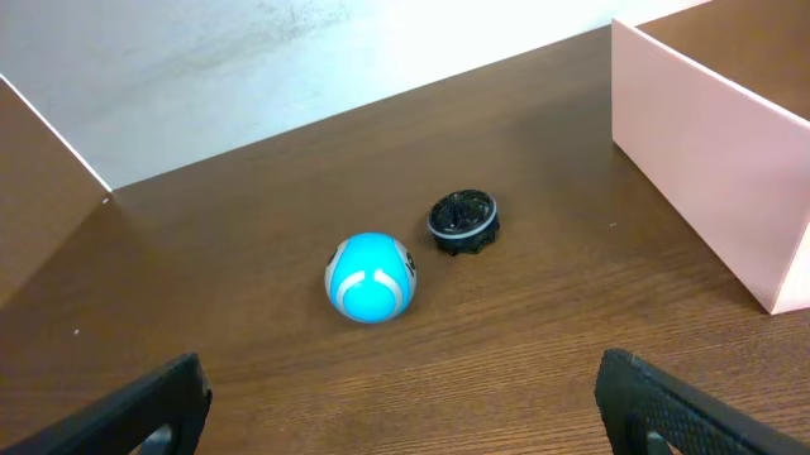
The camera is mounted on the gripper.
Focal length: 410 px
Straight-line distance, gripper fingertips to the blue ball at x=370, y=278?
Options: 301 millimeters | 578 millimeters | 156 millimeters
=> 156 millimeters
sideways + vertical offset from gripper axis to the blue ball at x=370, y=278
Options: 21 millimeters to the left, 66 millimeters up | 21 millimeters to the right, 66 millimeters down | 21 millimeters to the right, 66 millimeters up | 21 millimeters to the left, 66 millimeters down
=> 21 millimeters to the left, 66 millimeters down
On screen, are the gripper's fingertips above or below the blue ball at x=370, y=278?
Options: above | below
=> below
